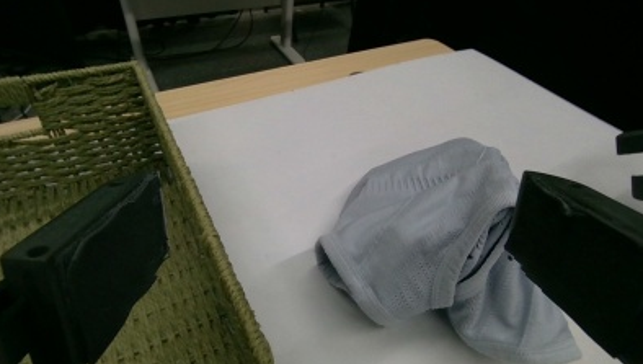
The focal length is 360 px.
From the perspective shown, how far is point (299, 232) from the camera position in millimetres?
330

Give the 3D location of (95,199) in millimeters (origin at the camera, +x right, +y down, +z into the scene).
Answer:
(-48, 4, 73)

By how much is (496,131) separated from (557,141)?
8.6 centimetres

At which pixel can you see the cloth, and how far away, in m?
[433,227], 0.247 m

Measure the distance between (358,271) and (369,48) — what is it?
61.35 inches

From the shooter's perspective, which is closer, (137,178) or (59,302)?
(59,302)

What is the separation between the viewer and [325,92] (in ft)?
1.66

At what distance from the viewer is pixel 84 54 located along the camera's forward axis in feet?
5.51

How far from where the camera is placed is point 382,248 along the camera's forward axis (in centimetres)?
25.4

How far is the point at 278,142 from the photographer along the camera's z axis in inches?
16.35

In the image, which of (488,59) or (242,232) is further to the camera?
(488,59)

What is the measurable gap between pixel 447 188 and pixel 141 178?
22.7cm

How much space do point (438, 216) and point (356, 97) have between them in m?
0.29

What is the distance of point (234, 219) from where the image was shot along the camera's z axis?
12.98 inches

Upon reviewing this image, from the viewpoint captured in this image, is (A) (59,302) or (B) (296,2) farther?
(B) (296,2)

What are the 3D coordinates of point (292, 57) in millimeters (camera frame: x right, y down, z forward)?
(-155, -672, 1909)

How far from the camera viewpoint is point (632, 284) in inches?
2.48

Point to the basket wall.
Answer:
[204, 244]

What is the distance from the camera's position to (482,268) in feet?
0.77
